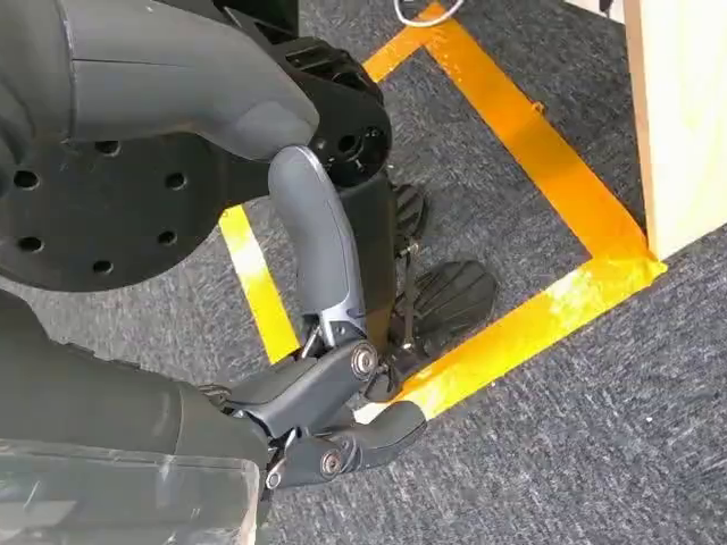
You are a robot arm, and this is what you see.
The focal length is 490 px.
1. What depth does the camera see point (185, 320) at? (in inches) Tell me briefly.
37.2 inches, roughly.
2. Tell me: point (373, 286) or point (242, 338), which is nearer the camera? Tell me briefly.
It looks like point (373, 286) is nearer.
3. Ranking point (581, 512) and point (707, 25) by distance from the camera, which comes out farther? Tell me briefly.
Point (581, 512) is deeper.
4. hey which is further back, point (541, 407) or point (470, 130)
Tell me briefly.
The more distant is point (470, 130).
